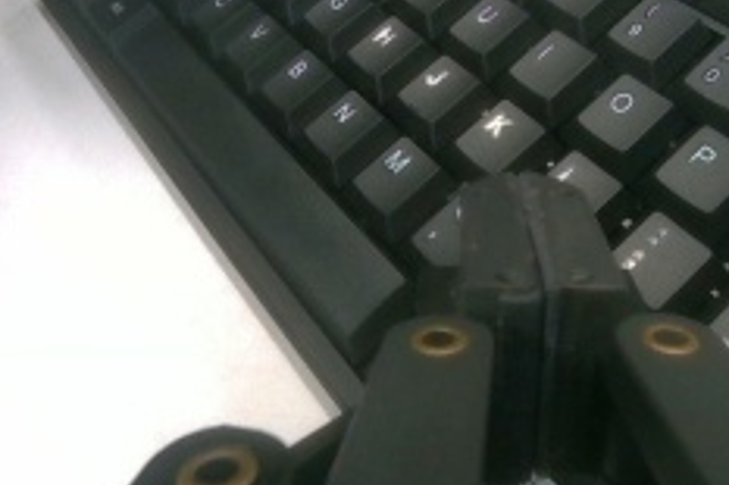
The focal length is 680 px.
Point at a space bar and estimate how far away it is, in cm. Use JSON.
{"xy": [342, 280], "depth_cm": 12.5}
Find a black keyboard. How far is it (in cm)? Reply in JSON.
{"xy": [386, 7], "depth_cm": 16.5}
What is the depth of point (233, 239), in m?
0.14
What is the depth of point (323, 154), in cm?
14.1
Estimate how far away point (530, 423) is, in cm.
7.7
